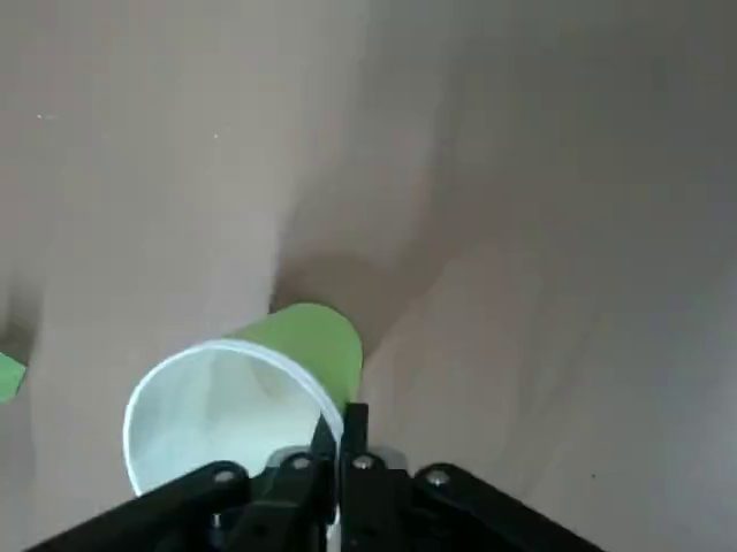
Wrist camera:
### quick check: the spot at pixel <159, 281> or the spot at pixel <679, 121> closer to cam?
spot at pixel <679, 121>

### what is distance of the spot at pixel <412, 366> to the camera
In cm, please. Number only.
22.4

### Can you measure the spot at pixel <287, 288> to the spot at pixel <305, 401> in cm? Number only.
5.6

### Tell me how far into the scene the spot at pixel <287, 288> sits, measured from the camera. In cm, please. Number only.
22.3

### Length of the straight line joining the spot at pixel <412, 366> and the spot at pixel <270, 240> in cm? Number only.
9.4

